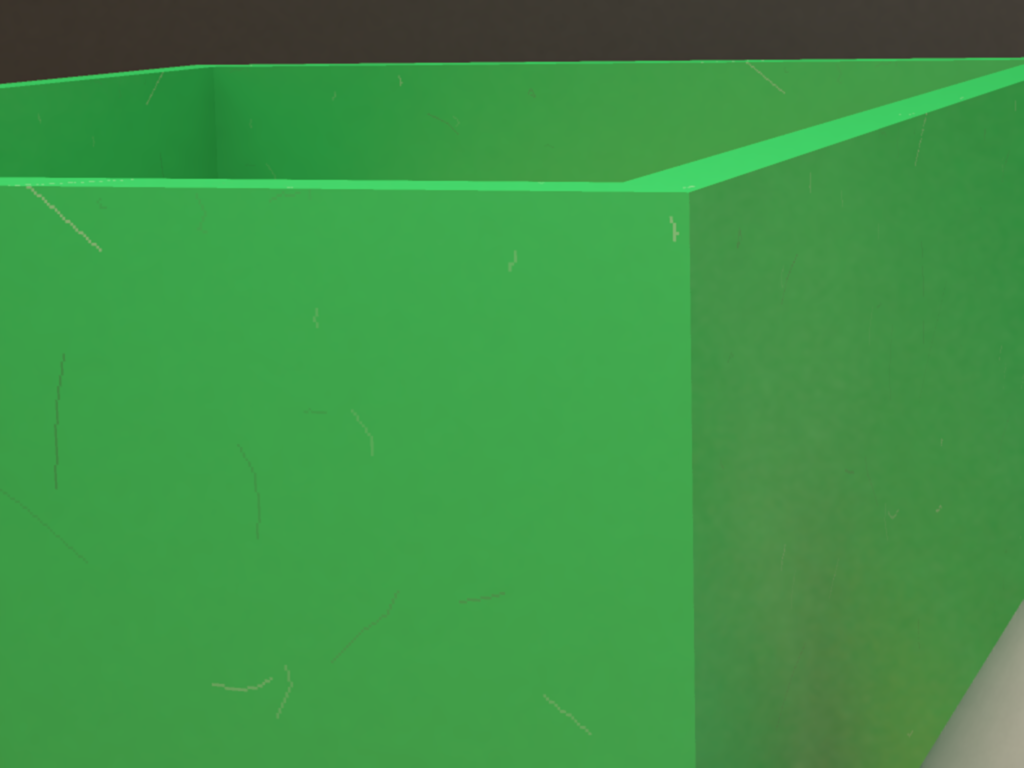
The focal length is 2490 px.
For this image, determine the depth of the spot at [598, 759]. Approx. 311 mm
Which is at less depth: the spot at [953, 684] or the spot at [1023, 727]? The spot at [1023, 727]
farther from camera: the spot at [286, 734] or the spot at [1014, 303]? The spot at [1014, 303]
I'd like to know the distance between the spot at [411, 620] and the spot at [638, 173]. Approx. 378 mm
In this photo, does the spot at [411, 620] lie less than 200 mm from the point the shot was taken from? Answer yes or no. No
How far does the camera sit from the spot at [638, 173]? Approx. 681 mm
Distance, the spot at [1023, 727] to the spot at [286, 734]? Approx. 100 mm
